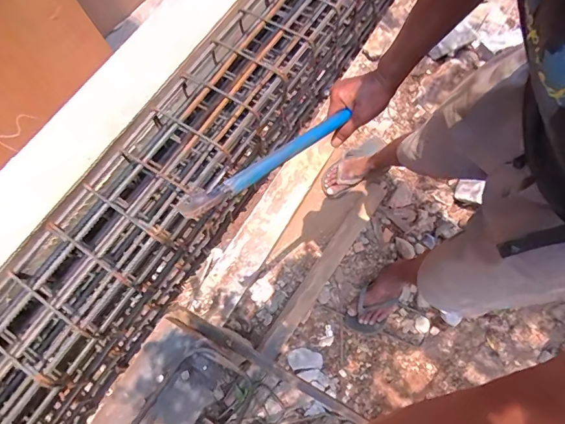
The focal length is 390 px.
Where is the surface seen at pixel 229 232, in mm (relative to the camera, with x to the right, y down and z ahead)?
(-182, 69, 1341)

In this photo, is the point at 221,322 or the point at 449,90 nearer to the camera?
the point at 221,322

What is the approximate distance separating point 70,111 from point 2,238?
1.406 feet

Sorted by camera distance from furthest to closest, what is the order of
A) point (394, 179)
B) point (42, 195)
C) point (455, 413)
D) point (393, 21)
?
1. point (393, 21)
2. point (394, 179)
3. point (42, 195)
4. point (455, 413)

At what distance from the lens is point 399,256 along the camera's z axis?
1400 mm

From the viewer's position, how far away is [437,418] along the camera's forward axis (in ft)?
1.067

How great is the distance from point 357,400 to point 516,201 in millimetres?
849

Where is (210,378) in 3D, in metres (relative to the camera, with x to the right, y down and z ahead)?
(-0.103, 0.238, 0.563)

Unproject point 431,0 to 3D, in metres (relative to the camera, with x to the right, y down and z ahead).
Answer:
(0.199, -0.281, 0.525)

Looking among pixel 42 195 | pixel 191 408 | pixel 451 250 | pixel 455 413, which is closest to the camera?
pixel 455 413

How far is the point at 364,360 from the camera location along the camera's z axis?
4.137 ft

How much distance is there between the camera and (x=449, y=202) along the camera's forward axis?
1.432 meters

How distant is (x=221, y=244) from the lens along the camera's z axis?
1.334 metres

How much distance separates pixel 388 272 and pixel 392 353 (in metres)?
0.255

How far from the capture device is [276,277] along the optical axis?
138.9 cm

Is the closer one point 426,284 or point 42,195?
point 426,284

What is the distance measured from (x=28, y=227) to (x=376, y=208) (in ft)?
3.710

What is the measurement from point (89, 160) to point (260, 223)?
0.572 m

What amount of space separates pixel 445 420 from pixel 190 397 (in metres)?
0.362

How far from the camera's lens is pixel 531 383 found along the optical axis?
297 mm

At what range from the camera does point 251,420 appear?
119.6 cm

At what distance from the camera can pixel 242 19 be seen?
46.29 inches

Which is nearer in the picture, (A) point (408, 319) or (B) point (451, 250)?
(B) point (451, 250)
